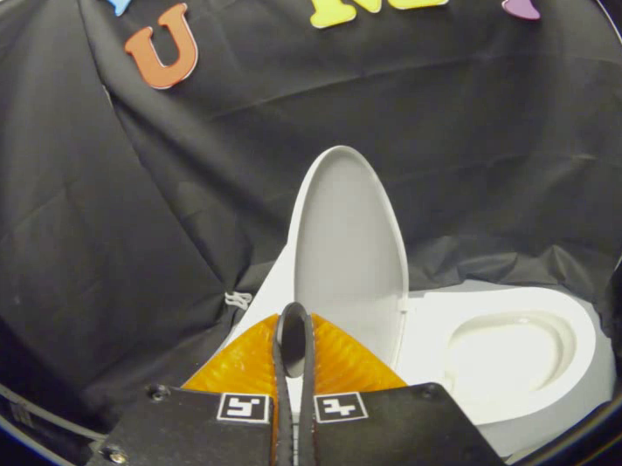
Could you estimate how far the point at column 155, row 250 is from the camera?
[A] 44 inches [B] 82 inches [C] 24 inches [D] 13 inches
A
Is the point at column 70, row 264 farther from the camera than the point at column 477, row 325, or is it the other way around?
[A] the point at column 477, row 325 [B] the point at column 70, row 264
B
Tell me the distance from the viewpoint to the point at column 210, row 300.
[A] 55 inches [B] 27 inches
A
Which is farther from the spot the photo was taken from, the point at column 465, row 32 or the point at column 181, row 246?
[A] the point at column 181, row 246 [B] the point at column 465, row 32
A
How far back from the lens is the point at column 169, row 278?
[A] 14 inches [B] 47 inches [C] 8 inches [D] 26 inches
B
